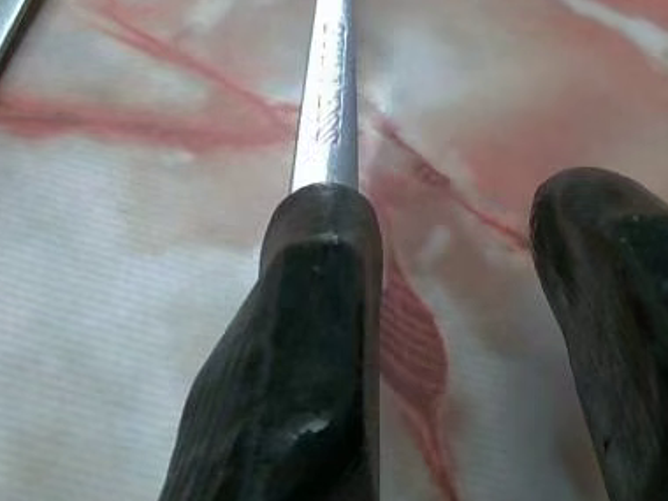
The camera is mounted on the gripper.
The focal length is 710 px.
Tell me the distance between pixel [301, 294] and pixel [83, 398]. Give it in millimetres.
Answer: Estimated: 50 millimetres.
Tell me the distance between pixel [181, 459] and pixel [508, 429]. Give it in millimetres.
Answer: Estimated: 56 millimetres.
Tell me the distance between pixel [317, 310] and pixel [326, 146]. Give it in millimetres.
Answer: Estimated: 65 millimetres.
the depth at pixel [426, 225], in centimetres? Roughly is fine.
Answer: Somewhere near 13 centimetres.
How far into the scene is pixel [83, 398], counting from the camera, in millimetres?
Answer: Roughly 108 millimetres from the viewpoint.
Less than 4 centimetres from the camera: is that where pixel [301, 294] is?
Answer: No.
